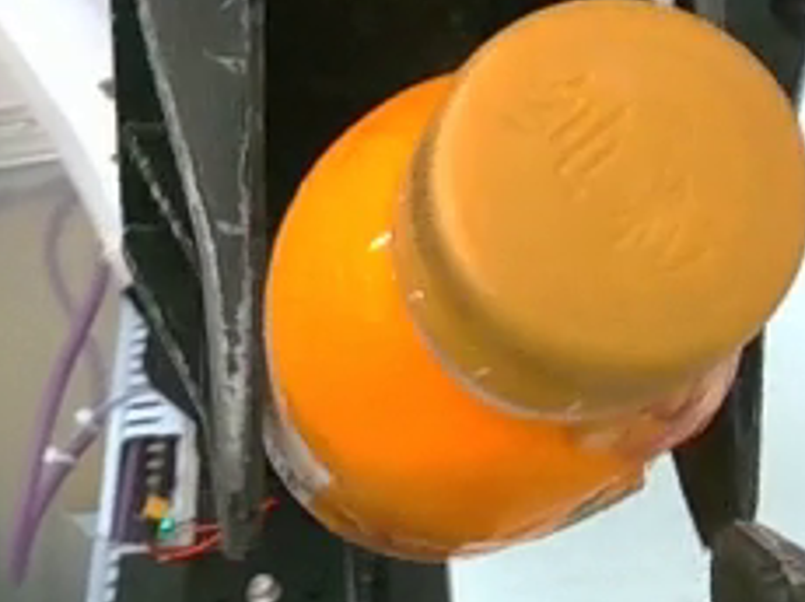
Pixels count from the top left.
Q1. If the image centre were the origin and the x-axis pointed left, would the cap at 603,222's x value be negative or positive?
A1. Negative.

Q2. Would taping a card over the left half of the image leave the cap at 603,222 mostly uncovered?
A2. Yes.

